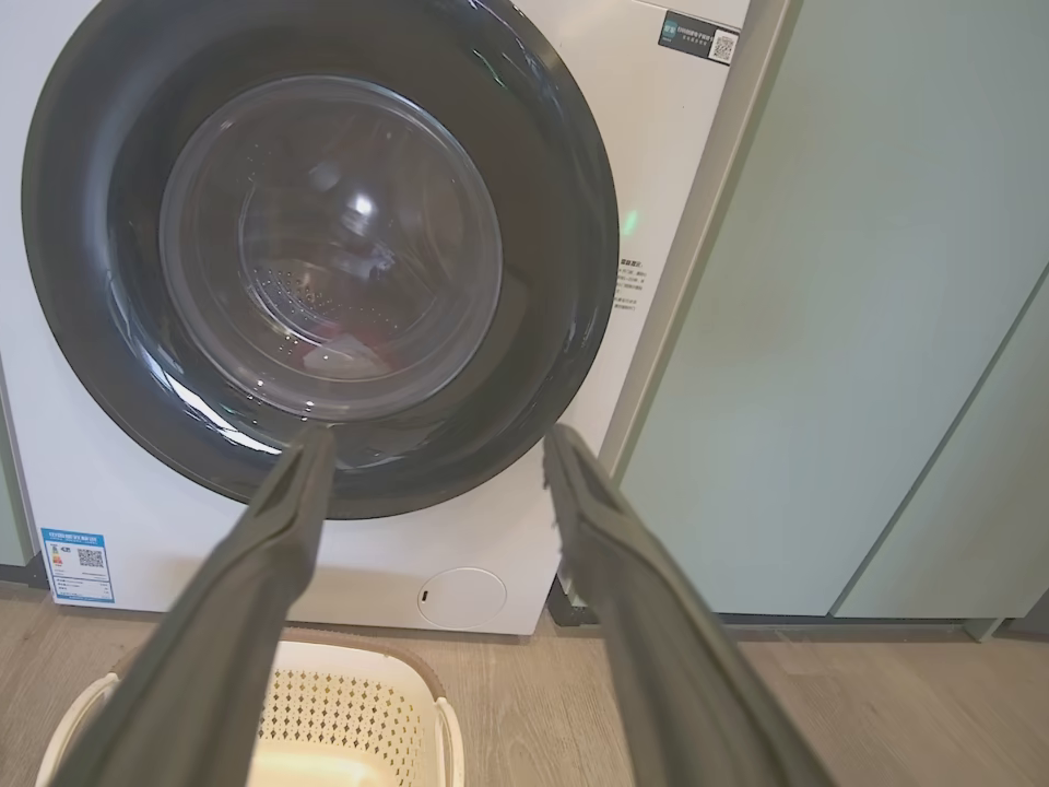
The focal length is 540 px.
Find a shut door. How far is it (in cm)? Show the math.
Location: (84, 274)
Edges: (28, 259), (617, 259)
Span in the image = 617 − 28 = 589 px
Real span ≈ 48.9 cm
Distance from the camera = focal length × real span ÷ span in the image = 540 × 48.9 ÷ 589 = 44.8 cm
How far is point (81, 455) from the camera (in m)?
0.54
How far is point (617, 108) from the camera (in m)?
0.43
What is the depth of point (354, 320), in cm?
52.2
